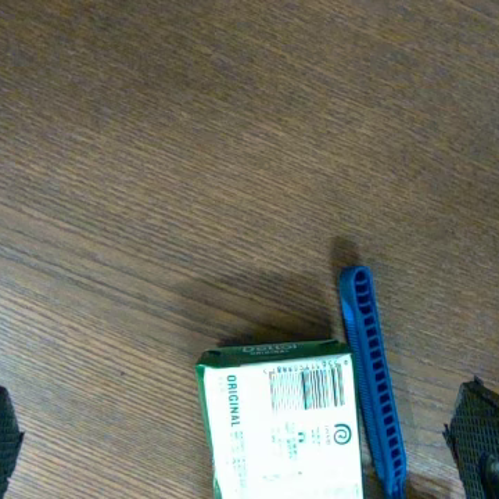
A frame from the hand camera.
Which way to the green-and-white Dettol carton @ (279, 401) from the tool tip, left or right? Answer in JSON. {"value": "right"}
